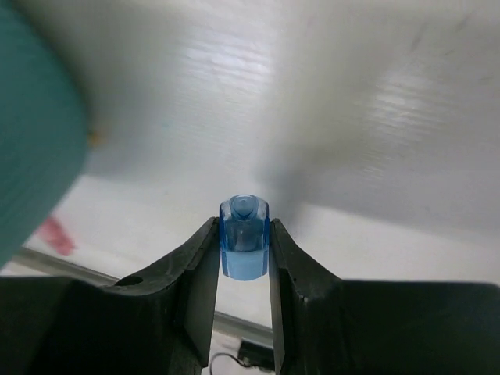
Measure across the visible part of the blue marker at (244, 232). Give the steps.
True size: about 4.3 cm
Edges: (244, 195), (244, 280)
Apparent size = 280 - 195 = 85 px
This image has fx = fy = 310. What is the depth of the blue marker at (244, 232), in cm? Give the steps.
Distance from the camera = focal length * true size / apparent size = 310 * 4.3 / 85 = 15.7 cm
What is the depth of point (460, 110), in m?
0.121
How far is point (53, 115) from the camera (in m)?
0.132
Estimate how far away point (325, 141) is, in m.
0.150
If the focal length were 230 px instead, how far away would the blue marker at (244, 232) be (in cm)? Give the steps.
Distance from the camera = focal length * true size / apparent size = 230 * 4.3 / 85 = 11.6 cm
